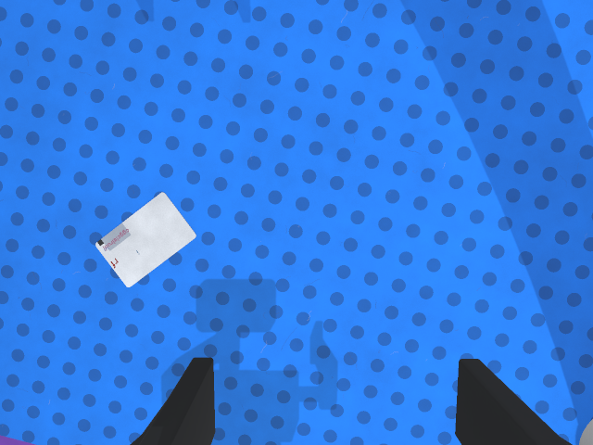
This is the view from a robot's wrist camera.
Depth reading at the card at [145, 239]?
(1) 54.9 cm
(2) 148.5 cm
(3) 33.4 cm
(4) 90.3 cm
(3)
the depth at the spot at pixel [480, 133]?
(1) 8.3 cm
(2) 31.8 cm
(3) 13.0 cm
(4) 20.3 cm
(2)
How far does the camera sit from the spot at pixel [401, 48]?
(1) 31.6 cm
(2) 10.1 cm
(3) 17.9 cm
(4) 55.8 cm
(1)
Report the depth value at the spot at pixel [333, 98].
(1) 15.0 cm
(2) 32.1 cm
(2)
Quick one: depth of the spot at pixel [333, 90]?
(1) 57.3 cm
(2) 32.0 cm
(2)
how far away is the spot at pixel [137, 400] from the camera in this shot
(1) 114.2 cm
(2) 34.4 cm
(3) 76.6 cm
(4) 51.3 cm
(2)
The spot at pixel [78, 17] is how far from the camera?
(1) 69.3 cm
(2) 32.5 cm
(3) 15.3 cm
(2)
